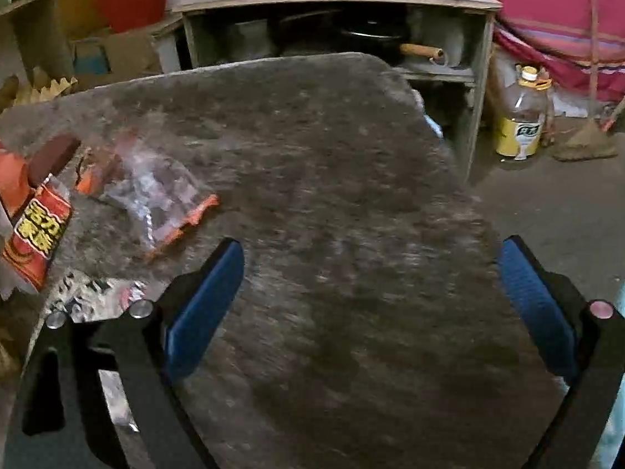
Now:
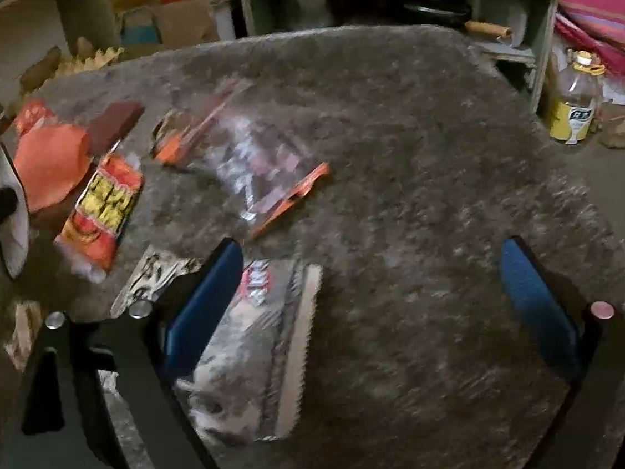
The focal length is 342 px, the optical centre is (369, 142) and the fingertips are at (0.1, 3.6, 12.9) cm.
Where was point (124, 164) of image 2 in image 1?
[55, 194]
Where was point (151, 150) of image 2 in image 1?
[76, 182]
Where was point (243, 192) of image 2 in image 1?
[144, 221]
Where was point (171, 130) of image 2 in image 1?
[90, 164]
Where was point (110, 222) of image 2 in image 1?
[43, 246]
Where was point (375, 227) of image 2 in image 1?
[250, 253]
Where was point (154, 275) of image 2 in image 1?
[65, 291]
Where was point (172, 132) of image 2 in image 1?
[91, 166]
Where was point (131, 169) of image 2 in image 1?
[61, 198]
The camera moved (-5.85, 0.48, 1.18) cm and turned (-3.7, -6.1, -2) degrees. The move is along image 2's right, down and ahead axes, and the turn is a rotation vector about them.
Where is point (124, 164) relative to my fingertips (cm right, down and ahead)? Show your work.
In image 1: (55, 194)
Lens distortion: too large to triangulate
Depth by eye ≈ 22.0 cm
Right of the camera ≈ -19.4 cm
Down from the camera ≈ 1.8 cm
From the fingertips = (right, down, depth) − fingertips = (-19.4, 1.8, 22.0) − (0.1, 3.6, 12.9) = (-19.5, -1.8, 9.1) cm
Would closing now pinch that exact spot? no
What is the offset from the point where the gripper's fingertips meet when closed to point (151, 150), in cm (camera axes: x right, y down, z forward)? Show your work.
In image 1: (76, 182)
Lens distortion: too large to triangulate
Depth by eye ≈ 22.0 cm
Right of the camera ≈ -16.4 cm
Down from the camera ≈ 0.6 cm
From the fingertips = (right, down, depth) − fingertips = (-16.4, 0.6, 22.0) − (0.1, 3.6, 12.9) = (-16.5, -3.0, 9.1) cm
Would closing now pinch that exact spot? no
